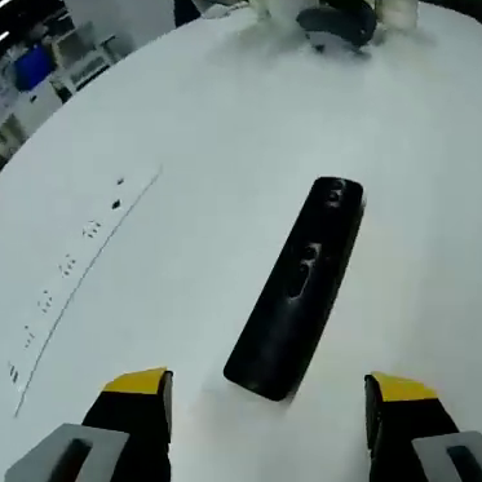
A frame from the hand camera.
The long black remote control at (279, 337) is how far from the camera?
Approximately 140 millimetres.

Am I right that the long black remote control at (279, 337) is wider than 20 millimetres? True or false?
True

